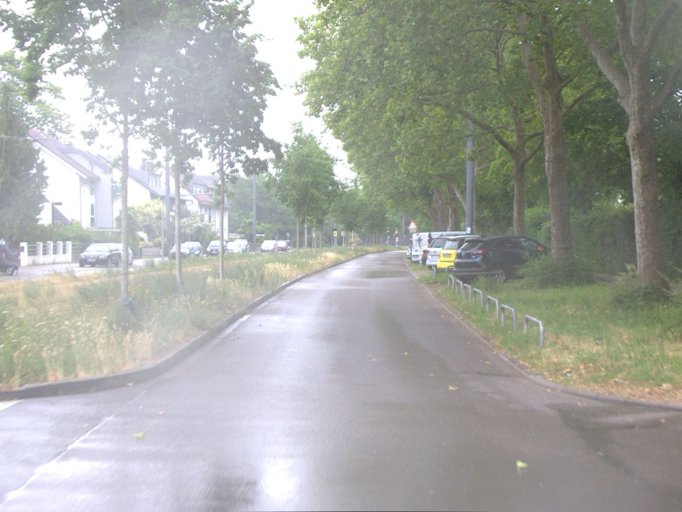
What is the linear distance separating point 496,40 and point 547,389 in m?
30.5

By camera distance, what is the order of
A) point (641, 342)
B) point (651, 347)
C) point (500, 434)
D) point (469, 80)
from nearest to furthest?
point (500, 434) → point (651, 347) → point (641, 342) → point (469, 80)

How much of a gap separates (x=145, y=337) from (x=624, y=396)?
5.53 m

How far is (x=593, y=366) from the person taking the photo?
17923 millimetres

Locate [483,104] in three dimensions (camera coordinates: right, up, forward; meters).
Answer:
(4.78, 5.03, 48.95)

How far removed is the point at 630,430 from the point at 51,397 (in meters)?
5.53

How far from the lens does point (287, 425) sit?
40.3 ft

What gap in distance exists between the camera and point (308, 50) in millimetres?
51108

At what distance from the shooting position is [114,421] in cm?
1438

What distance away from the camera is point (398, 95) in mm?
48683

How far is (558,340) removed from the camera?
20922 millimetres

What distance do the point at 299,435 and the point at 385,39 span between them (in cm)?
2857

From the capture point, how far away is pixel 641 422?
13113mm

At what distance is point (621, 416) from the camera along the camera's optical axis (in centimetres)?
1378

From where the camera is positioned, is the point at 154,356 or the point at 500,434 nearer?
the point at 500,434

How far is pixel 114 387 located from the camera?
1457 cm

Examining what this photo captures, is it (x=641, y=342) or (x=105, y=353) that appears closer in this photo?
(x=105, y=353)

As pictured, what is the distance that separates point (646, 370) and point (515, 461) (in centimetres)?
667

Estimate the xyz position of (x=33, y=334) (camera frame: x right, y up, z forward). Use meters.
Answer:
(-3.52, -0.89, 16.76)

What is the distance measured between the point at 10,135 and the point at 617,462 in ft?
22.8

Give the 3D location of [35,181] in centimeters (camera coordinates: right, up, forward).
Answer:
(-301, 73, 1438)

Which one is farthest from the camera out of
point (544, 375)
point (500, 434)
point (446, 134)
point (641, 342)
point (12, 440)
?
point (446, 134)

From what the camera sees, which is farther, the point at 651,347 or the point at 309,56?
the point at 309,56
